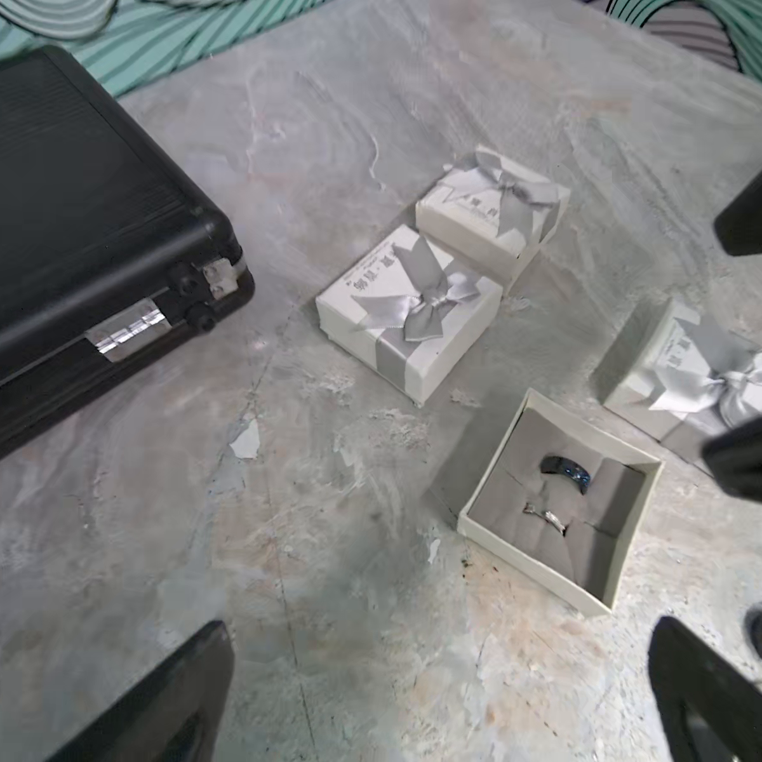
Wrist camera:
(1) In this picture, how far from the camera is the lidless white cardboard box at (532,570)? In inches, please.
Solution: 7.6 inches
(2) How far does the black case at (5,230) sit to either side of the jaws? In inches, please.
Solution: left by 8.2 inches
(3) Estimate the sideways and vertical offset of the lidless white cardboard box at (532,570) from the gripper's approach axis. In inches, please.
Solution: right by 1.6 inches, down by 2.7 inches
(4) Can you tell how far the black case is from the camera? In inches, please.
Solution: 8.1 inches
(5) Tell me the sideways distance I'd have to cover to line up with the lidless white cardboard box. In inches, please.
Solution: right by 1.6 inches
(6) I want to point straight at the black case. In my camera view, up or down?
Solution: up
